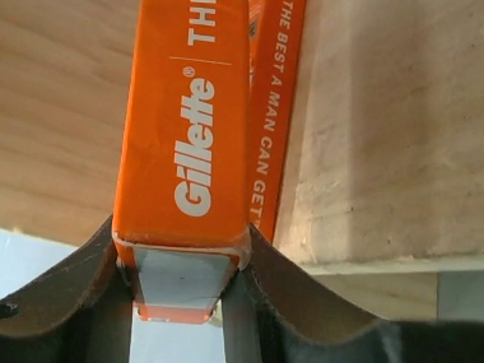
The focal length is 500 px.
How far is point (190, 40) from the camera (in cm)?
10.3
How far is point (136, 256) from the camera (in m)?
0.09
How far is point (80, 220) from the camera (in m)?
0.29
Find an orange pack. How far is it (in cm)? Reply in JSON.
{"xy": [181, 204], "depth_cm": 8.8}
